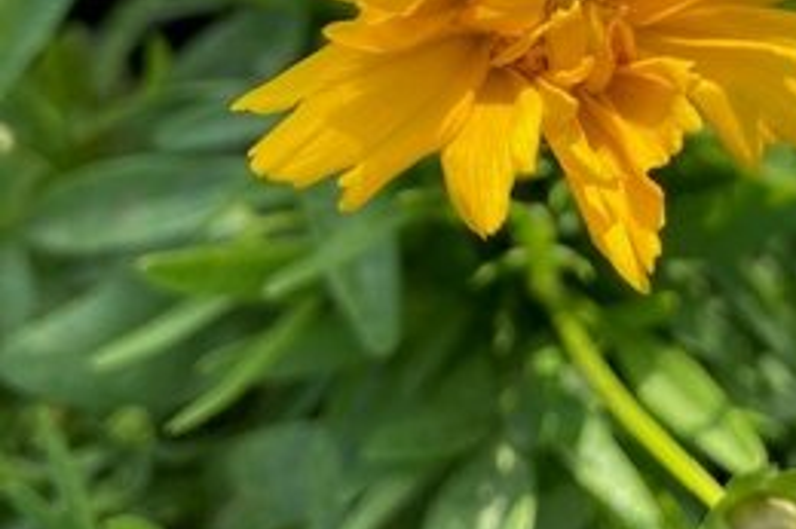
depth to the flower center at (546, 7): 271mm
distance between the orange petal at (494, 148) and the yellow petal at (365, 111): 11mm
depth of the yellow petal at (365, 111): 262mm
